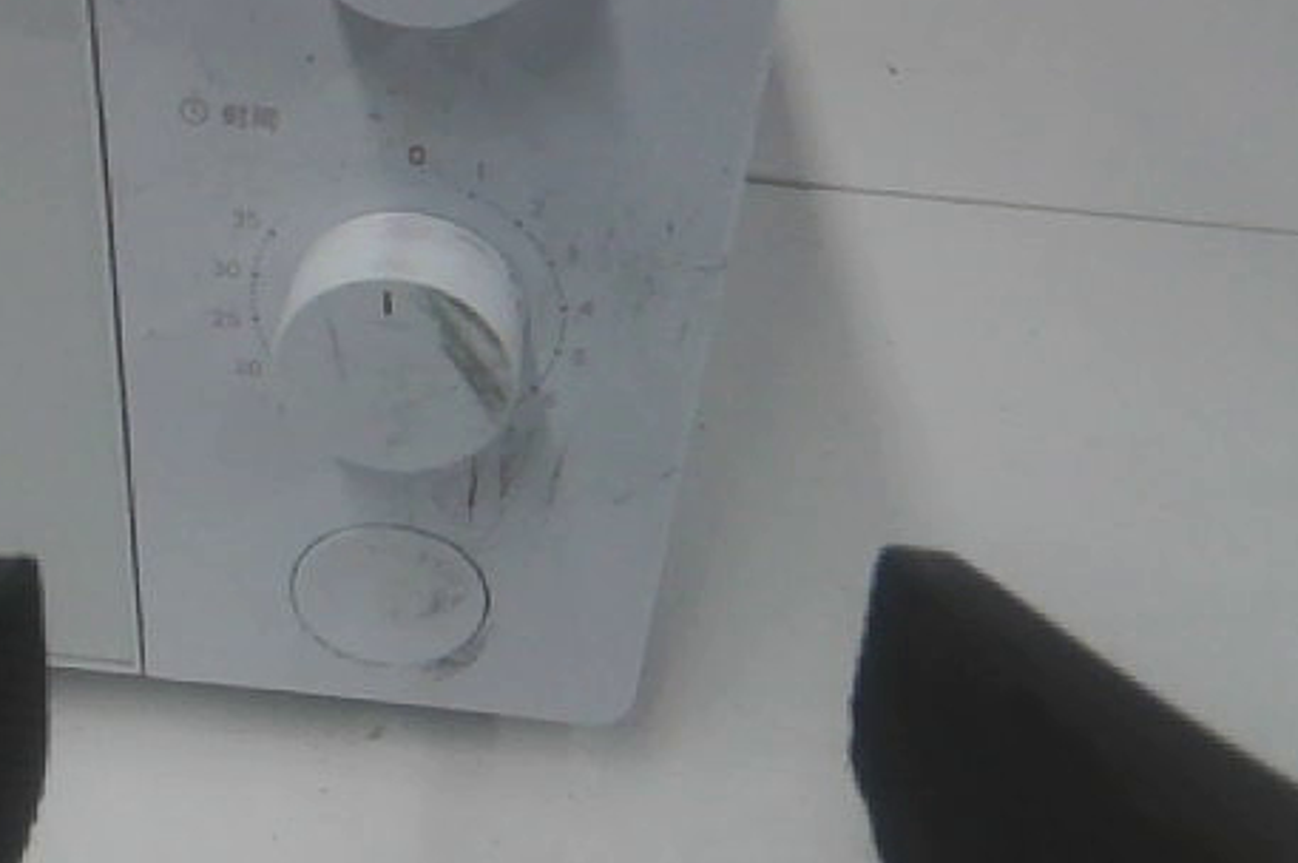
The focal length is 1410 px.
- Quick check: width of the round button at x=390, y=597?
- 1.4 in.
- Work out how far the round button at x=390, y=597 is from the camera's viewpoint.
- 10.1 in.
